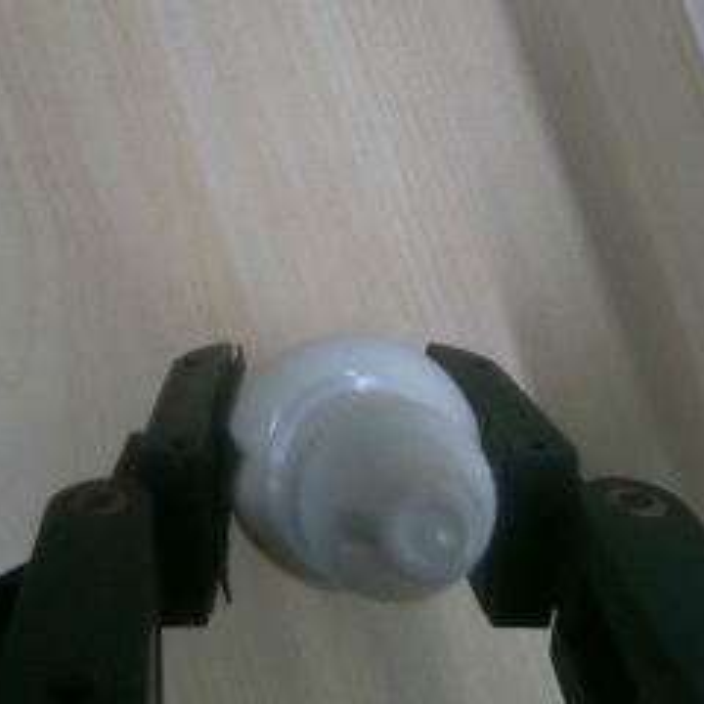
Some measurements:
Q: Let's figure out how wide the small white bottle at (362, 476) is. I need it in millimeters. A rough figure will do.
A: 30 millimeters
